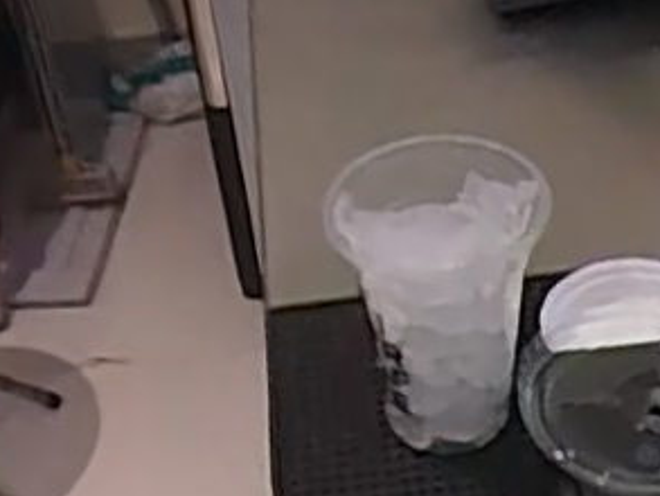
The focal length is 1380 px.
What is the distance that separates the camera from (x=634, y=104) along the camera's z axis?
117.5cm

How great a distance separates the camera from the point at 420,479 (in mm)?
746

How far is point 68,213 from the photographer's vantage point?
2151 mm

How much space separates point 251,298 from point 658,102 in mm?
749

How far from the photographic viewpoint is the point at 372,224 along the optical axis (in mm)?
567

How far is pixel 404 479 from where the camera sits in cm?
75.6

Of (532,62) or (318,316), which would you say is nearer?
(318,316)

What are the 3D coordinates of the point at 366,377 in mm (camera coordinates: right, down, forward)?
(19, 68, 727)

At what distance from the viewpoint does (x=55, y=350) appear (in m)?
1.924

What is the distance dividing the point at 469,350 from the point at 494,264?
0.057m

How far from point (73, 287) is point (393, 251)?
1.488 metres

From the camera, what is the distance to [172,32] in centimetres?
215.6

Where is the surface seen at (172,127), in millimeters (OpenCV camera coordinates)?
(-269, -207, 2415)

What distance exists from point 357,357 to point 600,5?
411 mm

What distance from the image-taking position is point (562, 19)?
103.3 cm

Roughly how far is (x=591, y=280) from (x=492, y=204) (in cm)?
14.3

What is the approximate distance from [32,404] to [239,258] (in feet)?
1.155

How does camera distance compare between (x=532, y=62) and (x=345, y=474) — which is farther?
(x=532, y=62)

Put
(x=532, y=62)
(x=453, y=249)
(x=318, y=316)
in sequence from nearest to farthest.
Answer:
(x=453, y=249) → (x=318, y=316) → (x=532, y=62)

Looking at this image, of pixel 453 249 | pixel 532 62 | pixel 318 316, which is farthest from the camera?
pixel 532 62

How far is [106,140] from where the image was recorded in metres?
2.227

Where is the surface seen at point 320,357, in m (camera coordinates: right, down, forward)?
(-0.004, 0.057, 0.728)

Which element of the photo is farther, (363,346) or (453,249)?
(363,346)
